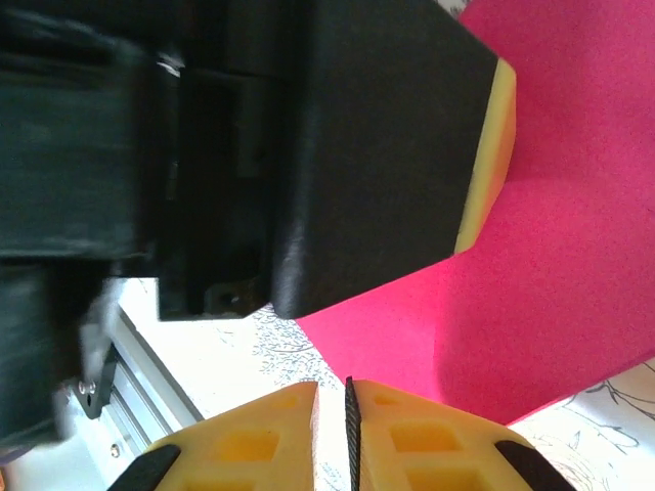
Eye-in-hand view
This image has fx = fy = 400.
**Is the spot at pixel 395,195 at less than 0.13 meters from the camera?
1. No
2. Yes**
2

**how far away is the spot at pixel 112,416 from the camera in this shot
1. 1.113 meters
2. 0.149 meters
3. 0.570 meters
4. 0.292 meters**
4

**Measure the spot at pixel 395,195 to the spot at pixel 479,367, straight line.
1. 0.047 meters
2. 0.031 meters
3. 0.073 meters**
3

**Give an estimate of the distance between the spot at pixel 450,76 and the spot at pixel 112,416.
1. 0.975 meters
2. 0.566 meters
3. 0.329 meters**
3

**Guess how far the spot at pixel 128,315 is from the lens.
1. 0.368 meters
2. 0.258 meters**
2

**Camera-to-spot at pixel 479,367 range?
1. 0.081 meters
2. 0.116 meters**
2

